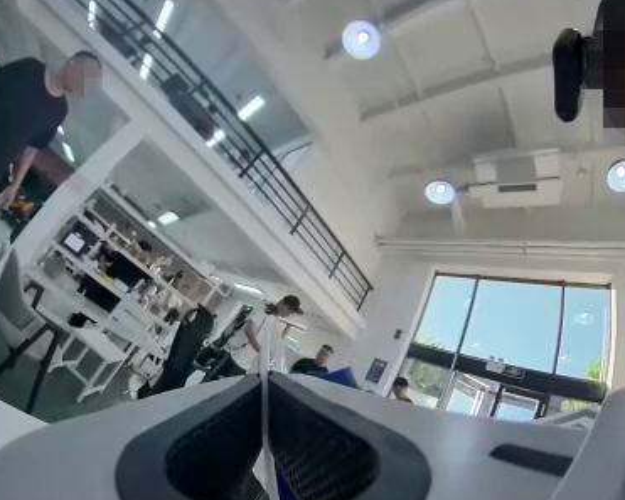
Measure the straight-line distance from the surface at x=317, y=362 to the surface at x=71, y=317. 3.34 meters
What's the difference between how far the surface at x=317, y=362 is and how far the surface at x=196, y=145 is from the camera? 0.53 meters
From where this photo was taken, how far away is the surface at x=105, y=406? 1.36 meters
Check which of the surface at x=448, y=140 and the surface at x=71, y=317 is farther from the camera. The surface at x=448, y=140
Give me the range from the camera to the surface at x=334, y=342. 5.47 meters
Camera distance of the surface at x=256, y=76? 4.80 meters
